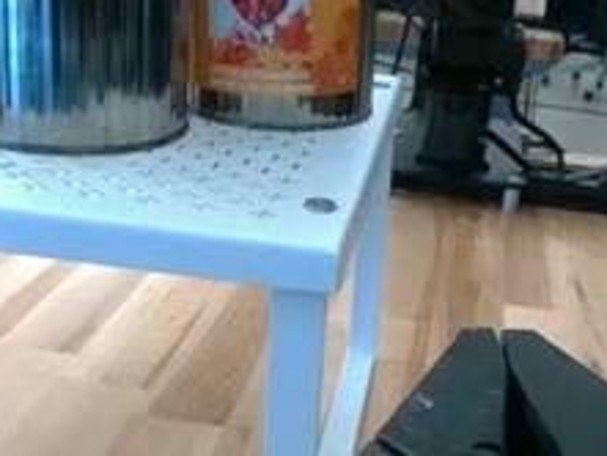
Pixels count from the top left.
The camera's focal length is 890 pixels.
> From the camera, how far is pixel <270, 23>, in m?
about 0.33 metres
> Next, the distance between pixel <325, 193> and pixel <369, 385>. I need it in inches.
about 8 inches
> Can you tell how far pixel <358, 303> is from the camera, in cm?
about 49 centimetres
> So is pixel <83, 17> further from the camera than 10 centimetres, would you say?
yes
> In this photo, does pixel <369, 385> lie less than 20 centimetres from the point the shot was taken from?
no
